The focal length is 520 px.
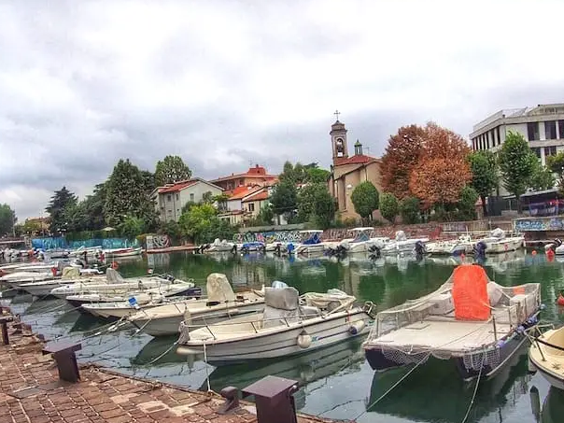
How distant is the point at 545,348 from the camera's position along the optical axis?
36.5 feet

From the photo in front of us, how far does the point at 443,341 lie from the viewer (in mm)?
12354

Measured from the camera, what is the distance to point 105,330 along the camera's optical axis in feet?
68.2

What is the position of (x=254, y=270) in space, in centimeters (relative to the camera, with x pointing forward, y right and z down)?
(4805, -254, 541)

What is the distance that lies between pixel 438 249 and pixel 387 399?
40.8 m

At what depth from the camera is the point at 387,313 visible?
45.6 ft

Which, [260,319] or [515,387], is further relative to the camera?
[260,319]

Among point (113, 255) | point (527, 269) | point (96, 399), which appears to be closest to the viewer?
point (96, 399)

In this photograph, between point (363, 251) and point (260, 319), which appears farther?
point (363, 251)

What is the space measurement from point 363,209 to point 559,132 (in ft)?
87.5

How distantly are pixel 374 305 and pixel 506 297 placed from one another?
7.48 metres

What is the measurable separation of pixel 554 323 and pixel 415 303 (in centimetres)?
656

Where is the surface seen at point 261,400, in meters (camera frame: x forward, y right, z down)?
(7.16, -0.28, 2.59)

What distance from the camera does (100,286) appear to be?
2713 cm

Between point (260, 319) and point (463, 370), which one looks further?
point (260, 319)

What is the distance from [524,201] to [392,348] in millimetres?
56487

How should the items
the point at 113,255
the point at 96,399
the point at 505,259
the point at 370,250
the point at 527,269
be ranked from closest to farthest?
1. the point at 96,399
2. the point at 527,269
3. the point at 505,259
4. the point at 370,250
5. the point at 113,255

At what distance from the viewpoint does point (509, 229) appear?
5609 centimetres

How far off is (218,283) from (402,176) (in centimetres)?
4924

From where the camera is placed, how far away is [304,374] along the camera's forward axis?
14.2 m

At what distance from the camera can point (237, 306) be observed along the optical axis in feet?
61.8

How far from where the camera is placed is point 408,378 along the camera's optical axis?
12.8 metres

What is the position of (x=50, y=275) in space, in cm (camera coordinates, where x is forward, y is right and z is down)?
(3671, -1635, 456)
